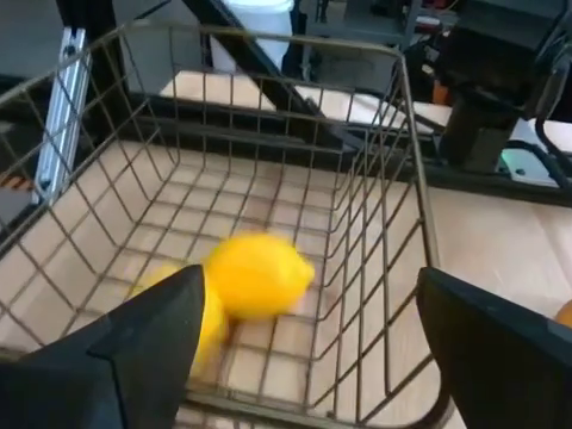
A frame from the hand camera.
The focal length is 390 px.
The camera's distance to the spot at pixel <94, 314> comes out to 0.247 m.
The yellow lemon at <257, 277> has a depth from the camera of 0.225 m.
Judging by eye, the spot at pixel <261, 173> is 0.380 m from the camera.
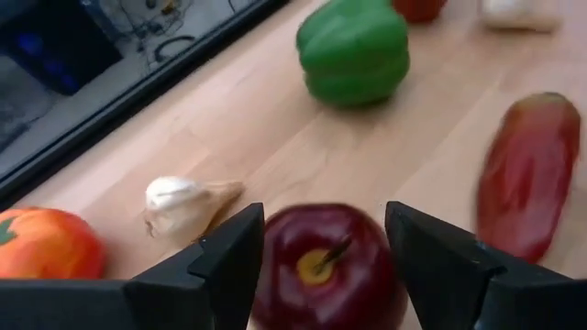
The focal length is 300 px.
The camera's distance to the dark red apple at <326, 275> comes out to 0.109 m.
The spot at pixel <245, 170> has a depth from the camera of 0.242 m.
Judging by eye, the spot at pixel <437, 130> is 0.225 m from the camera.
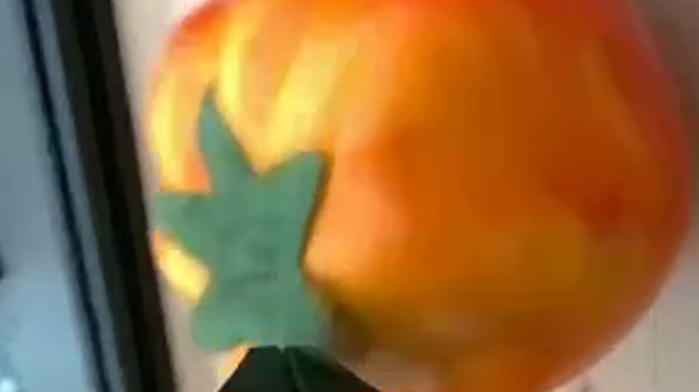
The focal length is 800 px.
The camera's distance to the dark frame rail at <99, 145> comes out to 0.215 m.
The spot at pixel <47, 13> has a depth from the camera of 0.198 m.
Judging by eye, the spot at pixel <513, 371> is 0.109 m from the camera.
